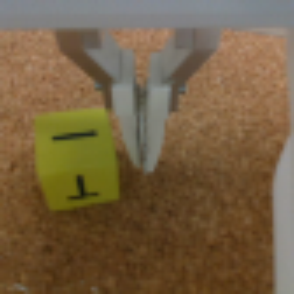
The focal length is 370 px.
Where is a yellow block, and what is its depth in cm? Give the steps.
Pixel: (78, 155)
Opposite edges: (36, 159), (117, 159)
Apparent size = 117 - 36 = 81 px
Physical size ≈ 3.4 cm
Distance = focal length * physical size / apparent size = 370 * 3.4 / 81 = 15.5 cm
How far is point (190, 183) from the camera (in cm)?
18.8
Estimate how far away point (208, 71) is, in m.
0.238
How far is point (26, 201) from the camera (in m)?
0.180
